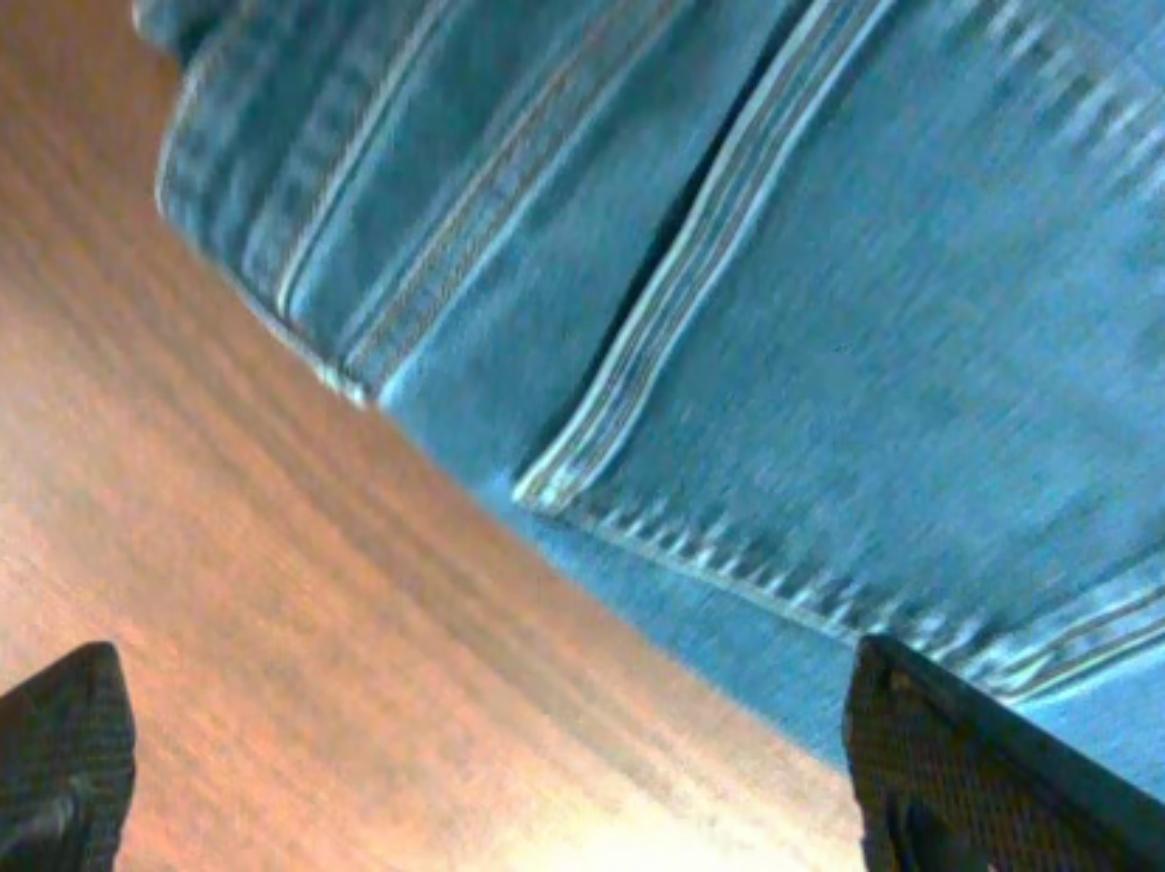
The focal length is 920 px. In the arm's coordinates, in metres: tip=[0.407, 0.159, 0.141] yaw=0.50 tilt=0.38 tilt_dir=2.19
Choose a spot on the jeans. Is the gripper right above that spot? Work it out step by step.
Jeans: at (809, 192)
Going straight down, the gripper lands at: (519, 449)
Error right in the picture ≈ 0.065 m
Error up in the picture ≈ 0.066 m
Picture right, in the arm's axes = (cos(yaw), sin(yaw)) = (cos(0.50), sin(0.50)) = (0.878, 0.479)
Picture up, in the arm's axes = (-sin(yaw), cos(yaw)) = (-0.479, 0.878)
Move = error right × picture right + error up × picture up = 0.065 × (0.878, 0.479) + 0.066 × (-0.479, 0.878) = (0.025, 0.089) m
New position = tip + move = (0.407, 0.159) + (0.025, 0.089) = (0.432, 0.248) m
Distance to move = √(0.025² + 0.089²) = 0.092 m
Lined up (within 0.02 m)? 0.092 ≥ 0.02, so no
